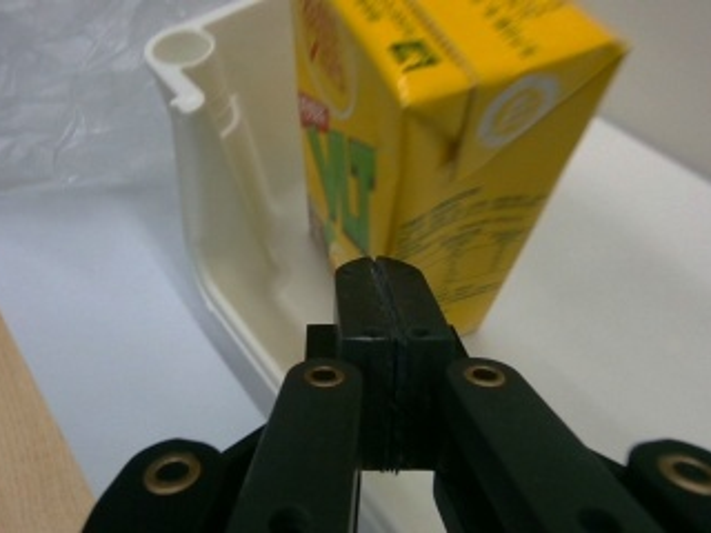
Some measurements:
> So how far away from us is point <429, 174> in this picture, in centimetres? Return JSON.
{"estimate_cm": 9.3}
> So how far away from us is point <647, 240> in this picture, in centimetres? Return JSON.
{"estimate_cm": 19.1}
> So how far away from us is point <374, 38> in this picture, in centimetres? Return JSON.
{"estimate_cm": 8.5}
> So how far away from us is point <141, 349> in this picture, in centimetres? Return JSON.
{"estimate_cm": 16.5}
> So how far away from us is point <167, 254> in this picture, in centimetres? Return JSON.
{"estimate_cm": 18.6}
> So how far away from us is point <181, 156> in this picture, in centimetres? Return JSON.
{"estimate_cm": 12.2}
